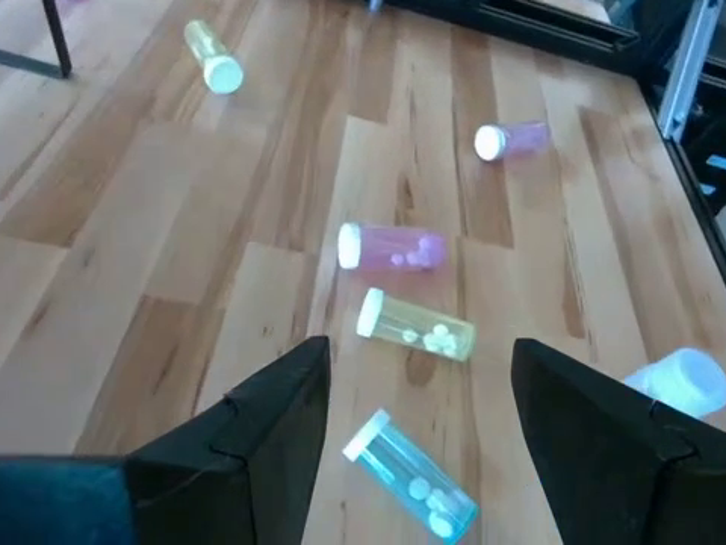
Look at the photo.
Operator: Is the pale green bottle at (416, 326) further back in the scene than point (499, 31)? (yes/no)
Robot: no
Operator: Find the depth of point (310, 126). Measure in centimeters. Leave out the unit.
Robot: 36.6
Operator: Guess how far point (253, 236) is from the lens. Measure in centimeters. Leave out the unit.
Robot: 29.4
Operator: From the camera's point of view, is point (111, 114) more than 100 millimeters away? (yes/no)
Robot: yes
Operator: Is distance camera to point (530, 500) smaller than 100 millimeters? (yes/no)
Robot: no
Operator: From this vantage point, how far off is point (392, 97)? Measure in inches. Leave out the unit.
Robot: 16.1
